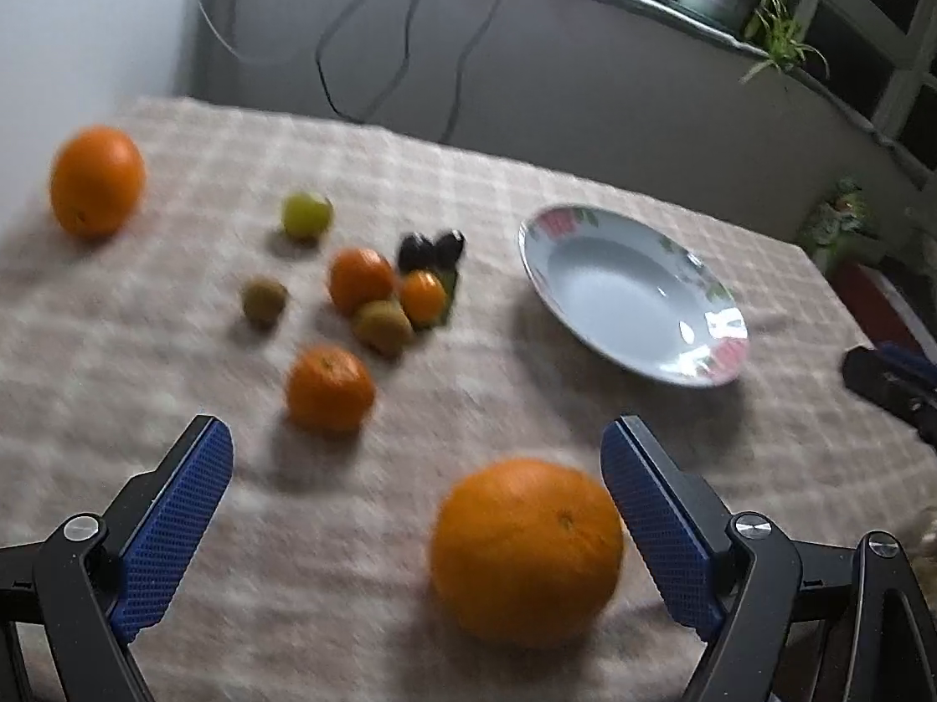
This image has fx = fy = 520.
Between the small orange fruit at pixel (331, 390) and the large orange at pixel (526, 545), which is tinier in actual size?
the small orange fruit
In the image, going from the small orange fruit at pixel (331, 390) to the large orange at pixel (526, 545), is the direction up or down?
down
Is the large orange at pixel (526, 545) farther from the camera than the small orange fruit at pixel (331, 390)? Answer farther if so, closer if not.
closer
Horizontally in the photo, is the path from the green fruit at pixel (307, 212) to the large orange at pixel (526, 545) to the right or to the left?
right
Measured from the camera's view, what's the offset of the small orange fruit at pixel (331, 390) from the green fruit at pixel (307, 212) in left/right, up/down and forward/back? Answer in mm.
right: 32 millimetres / down: 87 millimetres / back: 106 millimetres
